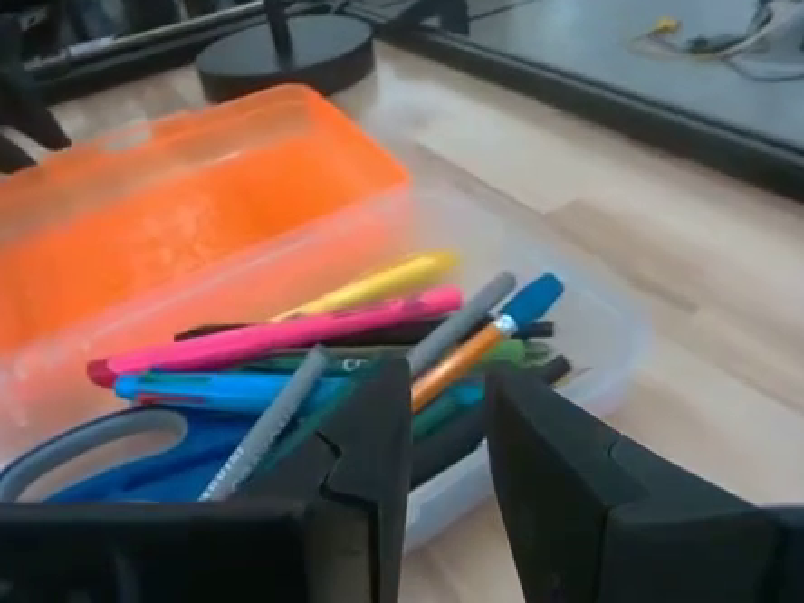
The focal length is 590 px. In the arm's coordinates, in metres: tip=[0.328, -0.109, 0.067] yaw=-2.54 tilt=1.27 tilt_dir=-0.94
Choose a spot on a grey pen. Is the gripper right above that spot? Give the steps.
Grey pen: pixel (248, 455)
Spot straight below the gripper: (462, 596)
Error right in the picture ≈ -0.061 m
Error up in the picture ≈ 0.032 m
Picture right, in the arm's axes = (cos(yaw), sin(yaw)) = (cos(-2.54), sin(-2.54)) = (-0.824, -0.566)
Picture up, in the arm's axes = (-sin(yaw), cos(yaw)) = (0.566, -0.824)
Move = error right * picture right + error up * picture up = -0.061 * (-0.824, -0.566) + 0.032 * (0.566, -0.824) = (0.068, 0.008) m
Target = tip + move = (0.328, -0.109) + (0.068, 0.008) = (0.396, -0.101) m
Length of the move = sqrt(0.068^2 + 0.008^2) = 0.068 m
Lined up (within 0.02 m)? 0.068 >= 0.02, so no
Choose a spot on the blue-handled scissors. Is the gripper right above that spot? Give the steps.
Blue-handled scissors: pixel (167, 477)
Spot straight below the gripper: (462, 596)
Error right in the picture ≈ -0.091 m
Error up in the picture ≈ 0.034 m
Picture right, in the arm's axes = (cos(yaw), sin(yaw)) = (cos(-2.54), sin(-2.54)) = (-0.824, -0.566)
Picture up, in the arm's axes = (-sin(yaw), cos(yaw)) = (0.566, -0.824)
Move = error right * picture right + error up * picture up = -0.091 * (-0.824, -0.566) + 0.034 * (0.566, -0.824) = (0.094, 0.023) m
Target = tip + move = (0.328, -0.109) + (0.094, 0.023) = (0.422, -0.086) m
Length of the move = sqrt(0.094^2 + 0.023^2) = 0.097 m
Lined up (within 0.02 m)? 0.097 >= 0.02, so no
